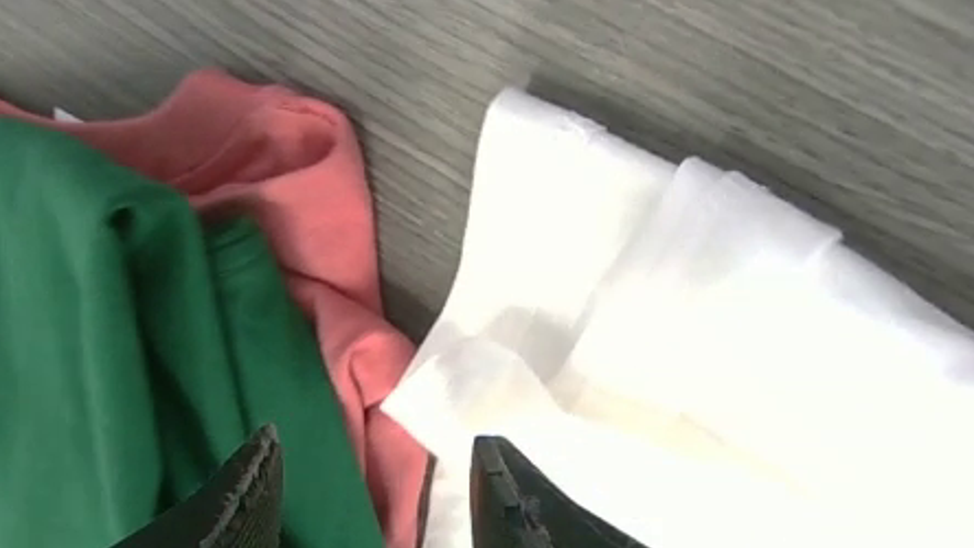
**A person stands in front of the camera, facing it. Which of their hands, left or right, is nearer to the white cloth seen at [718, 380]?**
left

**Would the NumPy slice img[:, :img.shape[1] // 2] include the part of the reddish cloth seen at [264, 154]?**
yes

